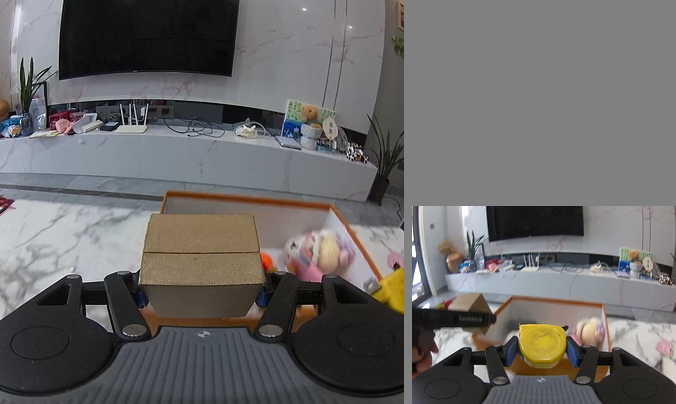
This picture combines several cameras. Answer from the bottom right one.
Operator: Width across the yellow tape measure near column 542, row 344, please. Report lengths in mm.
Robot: Approximately 42 mm
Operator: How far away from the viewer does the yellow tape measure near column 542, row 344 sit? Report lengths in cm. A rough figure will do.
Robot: Approximately 12 cm
